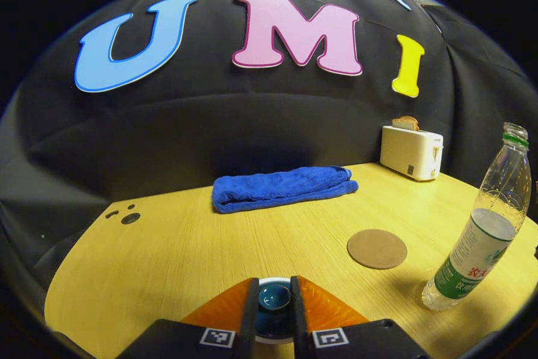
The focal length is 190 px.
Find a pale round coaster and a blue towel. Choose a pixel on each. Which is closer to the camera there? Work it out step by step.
Pale round coaster: at (376, 247), depth: about 24.1 cm
Blue towel: at (258, 191), depth: about 44.3 cm
Depths: 24.1 < 44.3
Closer to the camera: pale round coaster
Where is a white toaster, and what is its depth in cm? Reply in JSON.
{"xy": [411, 147], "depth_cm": 41.8}
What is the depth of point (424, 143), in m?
0.369
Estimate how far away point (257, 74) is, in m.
0.358
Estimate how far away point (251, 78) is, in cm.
36.2
